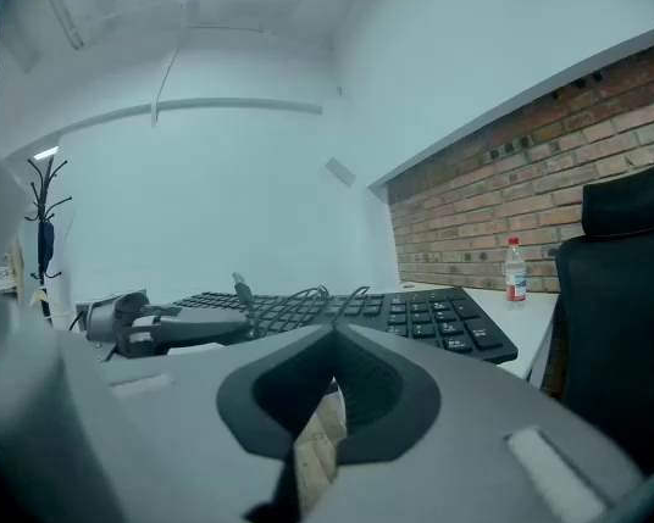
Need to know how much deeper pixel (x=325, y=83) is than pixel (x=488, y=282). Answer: Approx. 53.3 cm
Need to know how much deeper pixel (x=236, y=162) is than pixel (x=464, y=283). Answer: Approx. 24.9 cm
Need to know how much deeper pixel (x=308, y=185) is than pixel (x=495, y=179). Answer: Approx. 64.7 cm
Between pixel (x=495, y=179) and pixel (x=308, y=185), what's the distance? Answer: Approx. 109.6 cm
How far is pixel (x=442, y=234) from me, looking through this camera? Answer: Approx. 89.7 cm
